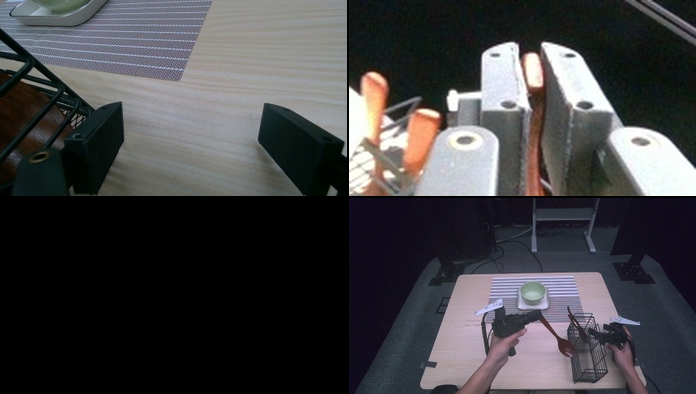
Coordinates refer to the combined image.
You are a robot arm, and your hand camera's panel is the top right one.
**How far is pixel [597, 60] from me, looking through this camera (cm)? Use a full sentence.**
From where the picture was taken, pixel [597, 60] is about 127 cm away.

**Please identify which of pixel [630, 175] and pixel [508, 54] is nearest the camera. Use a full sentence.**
Of pixel [630, 175] and pixel [508, 54], the lower depth value goes to pixel [630, 175].

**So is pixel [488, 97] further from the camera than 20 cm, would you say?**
no

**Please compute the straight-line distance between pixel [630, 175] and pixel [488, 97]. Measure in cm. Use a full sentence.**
The distance from pixel [630, 175] to pixel [488, 97] is 3 cm.

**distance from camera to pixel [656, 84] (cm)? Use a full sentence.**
From where the picture was taken, pixel [656, 84] is about 125 cm away.

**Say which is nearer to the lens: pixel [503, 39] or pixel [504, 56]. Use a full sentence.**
Of pixel [503, 39] and pixel [504, 56], the lower depth value goes to pixel [504, 56].

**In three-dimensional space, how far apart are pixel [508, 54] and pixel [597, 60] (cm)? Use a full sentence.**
The distance separating pixel [508, 54] and pixel [597, 60] is roughly 120 cm.

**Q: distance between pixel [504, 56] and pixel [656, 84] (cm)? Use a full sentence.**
As the crow flies, pixel [504, 56] to pixel [656, 84] is 122 cm.

